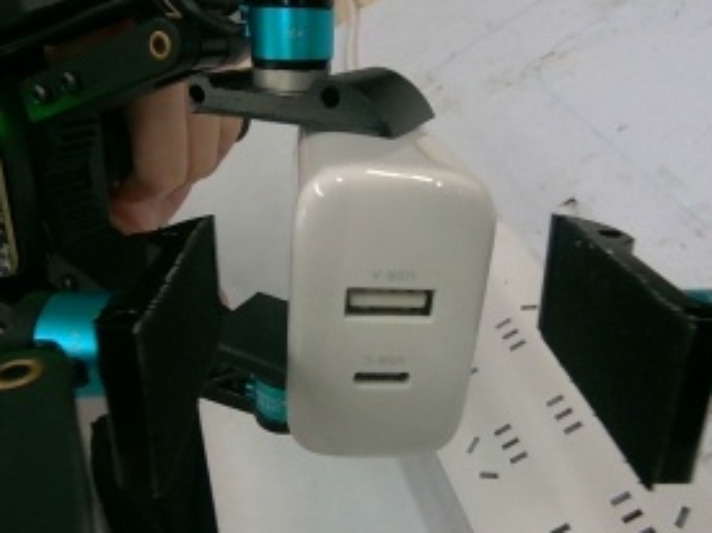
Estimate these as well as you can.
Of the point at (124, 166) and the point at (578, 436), the point at (578, 436) is lower.
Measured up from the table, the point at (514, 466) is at 2.9cm.
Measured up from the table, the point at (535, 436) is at 2.9cm.
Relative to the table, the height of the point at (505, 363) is 2.9cm.
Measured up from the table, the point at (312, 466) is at 0.0cm.
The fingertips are 19.4cm off the table.
